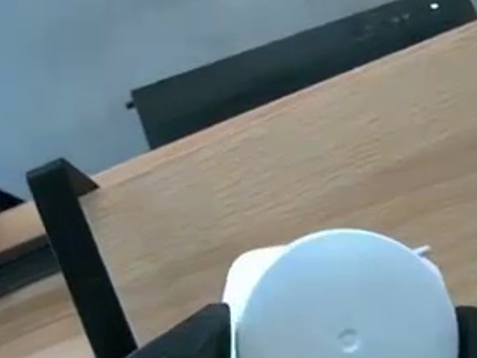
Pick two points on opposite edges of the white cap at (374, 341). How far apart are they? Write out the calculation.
True size ≈ 3.7 cm
Endpoints: (235, 341), (456, 341)
Apparent size = 456 - 235 = 221 px
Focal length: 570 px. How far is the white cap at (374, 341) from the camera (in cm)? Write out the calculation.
Depth = focal length * true size / apparent size = 570 * 3.7 / 221 = 9.5 cm
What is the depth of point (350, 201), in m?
0.184
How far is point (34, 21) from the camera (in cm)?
108.1
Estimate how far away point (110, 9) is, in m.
1.085
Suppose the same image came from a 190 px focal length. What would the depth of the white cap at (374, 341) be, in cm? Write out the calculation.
Depth = focal length * true size / apparent size = 190 * 3.7 / 221 = 3.2 cm
